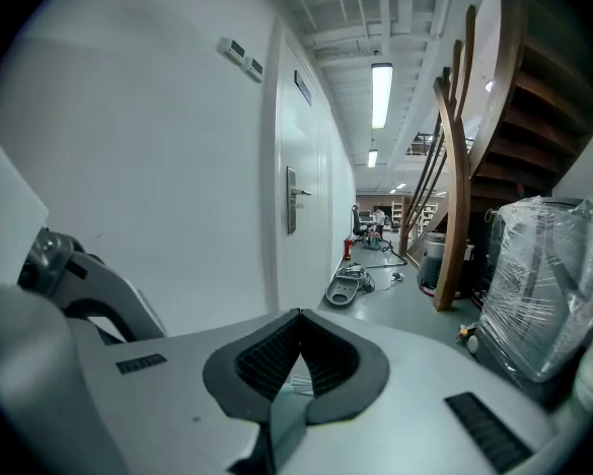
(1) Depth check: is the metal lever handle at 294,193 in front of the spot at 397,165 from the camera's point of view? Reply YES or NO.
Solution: YES
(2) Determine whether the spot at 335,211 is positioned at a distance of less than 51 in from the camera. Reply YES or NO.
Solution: NO
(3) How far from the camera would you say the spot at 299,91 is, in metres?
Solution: About 0.812 m
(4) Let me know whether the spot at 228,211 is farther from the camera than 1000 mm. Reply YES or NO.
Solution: NO
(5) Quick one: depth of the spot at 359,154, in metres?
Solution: About 3.815 m
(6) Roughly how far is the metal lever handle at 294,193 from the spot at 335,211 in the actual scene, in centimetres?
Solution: About 127.2 cm
